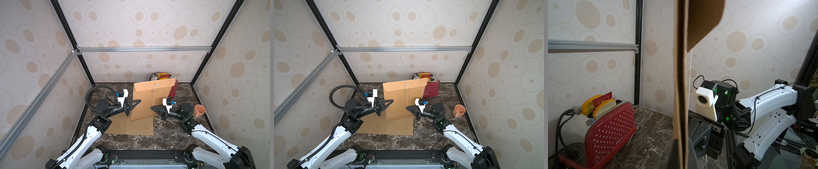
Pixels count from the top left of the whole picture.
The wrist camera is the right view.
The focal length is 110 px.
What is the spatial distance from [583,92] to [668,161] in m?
0.688

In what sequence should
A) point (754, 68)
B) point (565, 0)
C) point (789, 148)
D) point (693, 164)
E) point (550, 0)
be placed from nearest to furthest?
point (693, 164)
point (550, 0)
point (565, 0)
point (754, 68)
point (789, 148)

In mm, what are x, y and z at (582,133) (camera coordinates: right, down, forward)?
(-345, 157, 379)

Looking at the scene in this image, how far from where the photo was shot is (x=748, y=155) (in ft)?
1.474

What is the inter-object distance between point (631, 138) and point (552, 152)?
0.315 metres

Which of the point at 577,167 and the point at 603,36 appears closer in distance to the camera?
the point at 577,167

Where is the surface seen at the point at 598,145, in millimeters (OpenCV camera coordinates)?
(-310, 205, 405)

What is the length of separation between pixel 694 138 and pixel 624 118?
432 millimetres

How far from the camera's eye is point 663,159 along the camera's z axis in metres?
0.516

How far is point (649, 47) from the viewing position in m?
0.821

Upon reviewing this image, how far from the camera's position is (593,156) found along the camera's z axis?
39.9 cm

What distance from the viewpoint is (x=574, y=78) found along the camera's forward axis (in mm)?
503

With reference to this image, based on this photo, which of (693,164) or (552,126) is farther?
(552,126)

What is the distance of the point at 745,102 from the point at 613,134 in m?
0.532

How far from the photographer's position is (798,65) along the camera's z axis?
588 mm

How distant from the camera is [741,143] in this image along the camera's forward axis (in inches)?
19.08

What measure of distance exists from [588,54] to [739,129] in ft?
2.328

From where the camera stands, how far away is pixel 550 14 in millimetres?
387

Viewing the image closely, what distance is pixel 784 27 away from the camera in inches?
22.28

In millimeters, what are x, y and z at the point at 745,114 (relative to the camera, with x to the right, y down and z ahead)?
(188, 84, 341)

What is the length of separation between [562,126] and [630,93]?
49.5 centimetres

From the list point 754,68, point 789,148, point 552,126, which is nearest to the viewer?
point 552,126

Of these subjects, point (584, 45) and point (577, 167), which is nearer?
point (577, 167)
